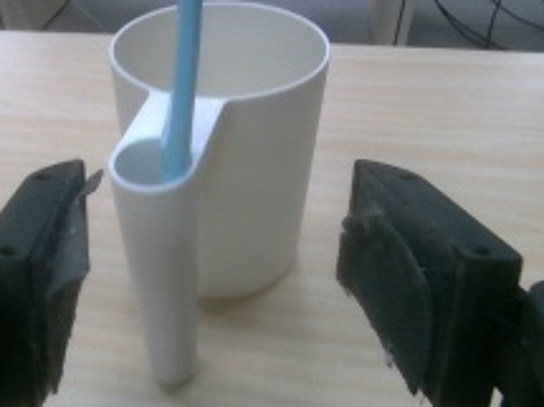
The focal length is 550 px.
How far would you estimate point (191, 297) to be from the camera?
0.169 meters

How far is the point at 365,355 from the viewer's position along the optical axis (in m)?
0.216

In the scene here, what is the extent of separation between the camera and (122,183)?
127 mm

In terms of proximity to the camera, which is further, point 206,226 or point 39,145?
point 39,145

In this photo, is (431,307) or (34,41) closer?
(431,307)

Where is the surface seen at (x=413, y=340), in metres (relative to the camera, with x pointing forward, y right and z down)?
(0.086, 0.020, 0.019)

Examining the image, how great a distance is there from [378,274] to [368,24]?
194.4cm

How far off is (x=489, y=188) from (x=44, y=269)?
0.259m

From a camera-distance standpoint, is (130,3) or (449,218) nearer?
(449,218)

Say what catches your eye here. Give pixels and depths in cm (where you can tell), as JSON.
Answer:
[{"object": "white cup", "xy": [228, 137], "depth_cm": 16.5}, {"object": "blue toothbrush", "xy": [185, 13]}]

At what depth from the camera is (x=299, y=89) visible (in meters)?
0.167

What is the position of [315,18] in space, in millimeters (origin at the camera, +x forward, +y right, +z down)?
(1925, 141, -642)

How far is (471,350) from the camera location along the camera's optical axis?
0.264 ft

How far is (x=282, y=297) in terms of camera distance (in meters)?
0.232

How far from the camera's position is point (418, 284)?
0.273 feet

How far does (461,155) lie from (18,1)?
1.671 meters

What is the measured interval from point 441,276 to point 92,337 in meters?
0.165

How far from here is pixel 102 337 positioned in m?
0.210
